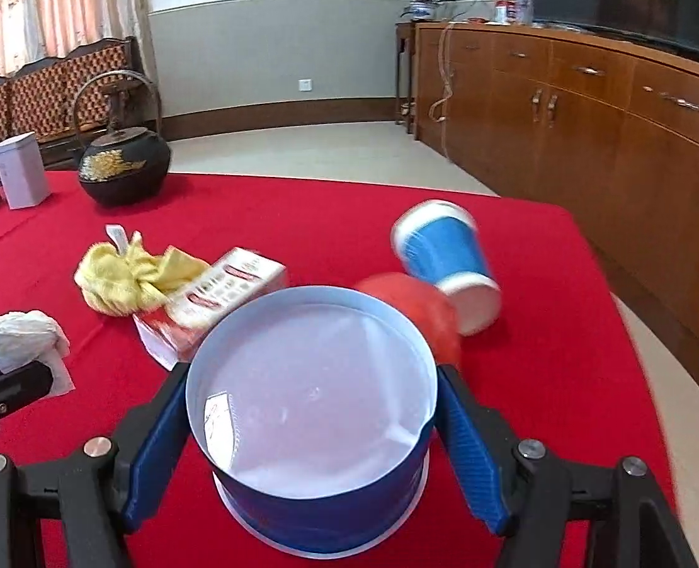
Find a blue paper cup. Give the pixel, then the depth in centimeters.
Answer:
(315, 426), 9.4 centimeters

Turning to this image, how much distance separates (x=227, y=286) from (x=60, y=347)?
0.439 feet

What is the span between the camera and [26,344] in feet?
0.440

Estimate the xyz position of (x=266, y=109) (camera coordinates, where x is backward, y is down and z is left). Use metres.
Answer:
(-2.464, -1.217, 0.566)

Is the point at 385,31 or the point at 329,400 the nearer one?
the point at 329,400

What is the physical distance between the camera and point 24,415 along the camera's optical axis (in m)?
0.192

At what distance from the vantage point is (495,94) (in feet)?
4.777

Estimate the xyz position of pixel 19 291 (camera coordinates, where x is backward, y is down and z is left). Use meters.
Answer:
(-0.307, 0.013, 0.356)

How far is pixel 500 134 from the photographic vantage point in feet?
4.910

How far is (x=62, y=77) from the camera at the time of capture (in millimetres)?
1765

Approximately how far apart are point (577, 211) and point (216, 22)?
2.381 meters

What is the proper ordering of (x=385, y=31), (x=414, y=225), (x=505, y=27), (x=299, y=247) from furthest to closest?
(x=385, y=31)
(x=505, y=27)
(x=299, y=247)
(x=414, y=225)

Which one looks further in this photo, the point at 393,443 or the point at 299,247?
the point at 299,247

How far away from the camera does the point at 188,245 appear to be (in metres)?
0.383

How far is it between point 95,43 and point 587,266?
2871 millimetres

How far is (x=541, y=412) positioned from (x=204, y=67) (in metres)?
2.723

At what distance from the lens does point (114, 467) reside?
0.066 m

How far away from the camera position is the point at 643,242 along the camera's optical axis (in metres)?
0.900
